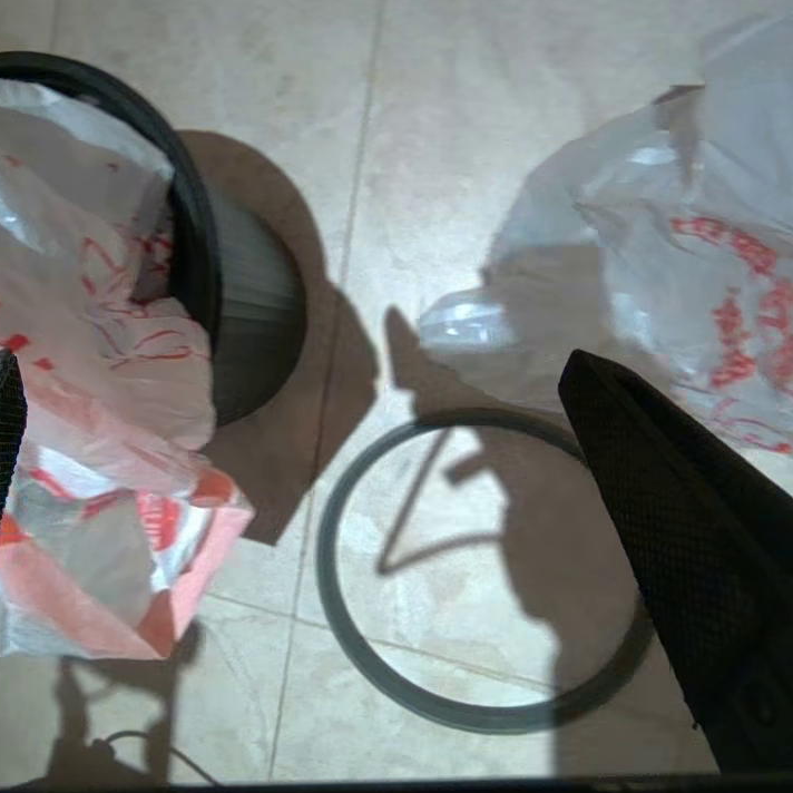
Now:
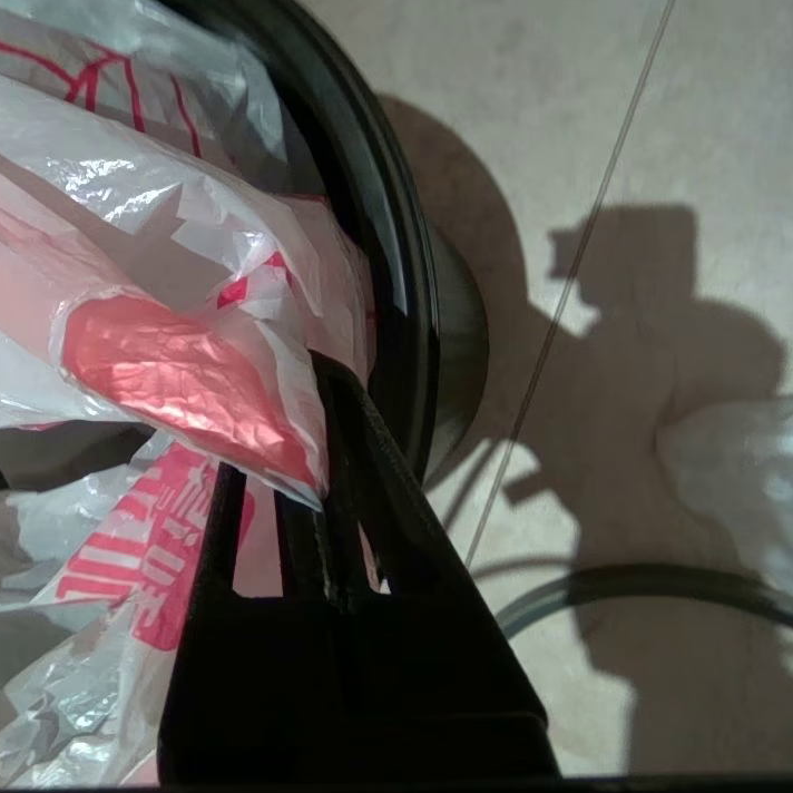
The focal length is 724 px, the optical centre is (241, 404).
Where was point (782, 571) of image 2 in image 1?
[485, 384]
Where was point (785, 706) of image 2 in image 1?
[523, 485]
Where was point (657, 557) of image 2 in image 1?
[434, 408]
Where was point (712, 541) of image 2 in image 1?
[463, 389]
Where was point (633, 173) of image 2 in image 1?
[373, 161]
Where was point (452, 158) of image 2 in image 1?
[261, 168]
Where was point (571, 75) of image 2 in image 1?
[325, 104]
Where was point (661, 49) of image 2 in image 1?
[374, 83]
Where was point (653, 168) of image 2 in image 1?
[383, 157]
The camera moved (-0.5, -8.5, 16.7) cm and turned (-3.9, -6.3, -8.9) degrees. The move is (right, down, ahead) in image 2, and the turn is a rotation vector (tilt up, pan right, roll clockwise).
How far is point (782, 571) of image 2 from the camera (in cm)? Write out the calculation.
In image 1: (485, 384)
Lens distortion: too large to triangulate
Depth ~ 29.5 cm
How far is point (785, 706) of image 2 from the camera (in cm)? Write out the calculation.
In image 1: (523, 485)
Lens distortion: too large to triangulate
Depth ~ 34.4 cm
